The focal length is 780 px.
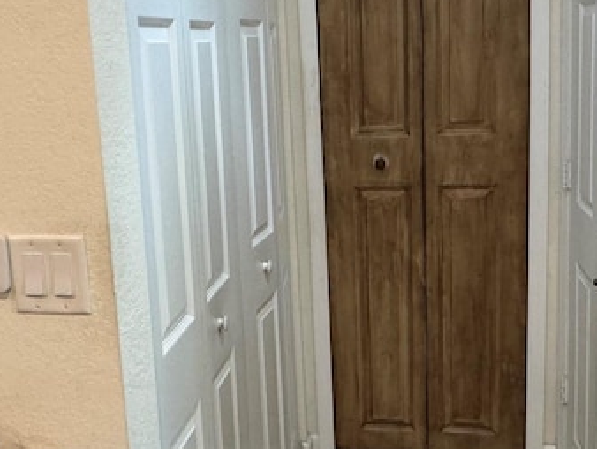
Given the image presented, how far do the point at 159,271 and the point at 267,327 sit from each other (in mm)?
854

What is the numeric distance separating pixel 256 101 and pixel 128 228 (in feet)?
3.25

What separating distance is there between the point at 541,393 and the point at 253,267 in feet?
4.06

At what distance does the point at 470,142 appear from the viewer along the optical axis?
259 cm

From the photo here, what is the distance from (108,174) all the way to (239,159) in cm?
82

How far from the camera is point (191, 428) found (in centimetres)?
161

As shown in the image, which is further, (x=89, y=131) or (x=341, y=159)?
(x=341, y=159)

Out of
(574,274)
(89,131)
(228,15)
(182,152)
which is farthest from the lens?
(574,274)

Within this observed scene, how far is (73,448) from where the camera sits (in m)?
1.26

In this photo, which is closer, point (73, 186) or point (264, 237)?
point (73, 186)

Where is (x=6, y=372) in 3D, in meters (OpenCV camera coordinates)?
(-0.47, 0.23, 1.25)

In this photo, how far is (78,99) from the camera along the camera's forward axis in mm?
1123

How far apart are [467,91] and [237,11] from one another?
3.06 ft

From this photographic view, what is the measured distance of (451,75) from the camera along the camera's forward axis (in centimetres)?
255

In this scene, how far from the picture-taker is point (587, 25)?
215cm

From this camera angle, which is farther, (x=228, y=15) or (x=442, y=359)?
(x=442, y=359)

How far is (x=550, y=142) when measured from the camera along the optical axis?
252 centimetres

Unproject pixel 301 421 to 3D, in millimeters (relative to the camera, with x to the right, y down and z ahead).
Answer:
(10, 711, 2866)

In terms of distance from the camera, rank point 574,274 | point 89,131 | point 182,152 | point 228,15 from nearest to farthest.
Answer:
point 89,131 → point 182,152 → point 228,15 → point 574,274

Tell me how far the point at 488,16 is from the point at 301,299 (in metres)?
1.15

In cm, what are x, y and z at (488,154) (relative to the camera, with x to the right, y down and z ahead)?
(63, -23, 259)

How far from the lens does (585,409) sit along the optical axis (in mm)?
2325

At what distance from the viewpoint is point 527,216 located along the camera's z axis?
8.57 ft
